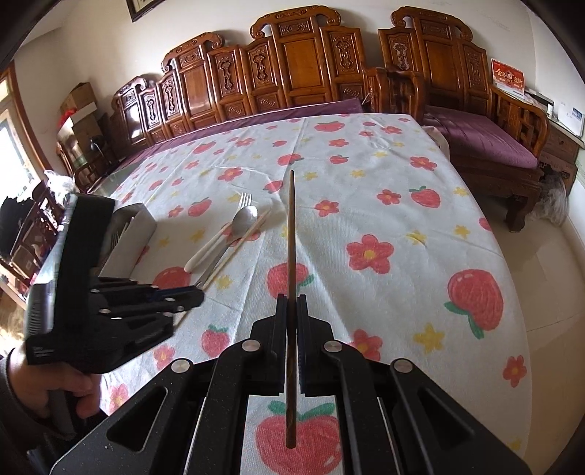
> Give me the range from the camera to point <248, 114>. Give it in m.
1.196 m
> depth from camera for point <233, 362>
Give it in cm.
6.9 cm
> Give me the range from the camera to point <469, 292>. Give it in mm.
185 mm
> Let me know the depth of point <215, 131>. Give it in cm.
109.6 cm
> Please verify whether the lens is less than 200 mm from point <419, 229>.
No
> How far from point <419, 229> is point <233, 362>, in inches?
10.6 in
